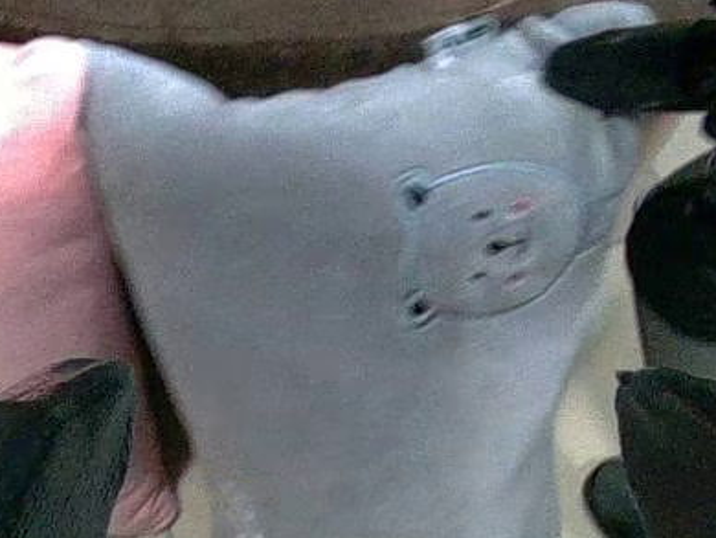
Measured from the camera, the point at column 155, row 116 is 31 centimeters away.
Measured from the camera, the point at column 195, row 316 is 36 centimeters away.
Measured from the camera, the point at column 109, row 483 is 9 centimeters away.
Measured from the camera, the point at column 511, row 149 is 32 centimeters away.
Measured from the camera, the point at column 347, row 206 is 32 centimeters away.
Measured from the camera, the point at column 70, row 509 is 7 centimeters away.
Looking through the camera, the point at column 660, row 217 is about 38 centimeters away.
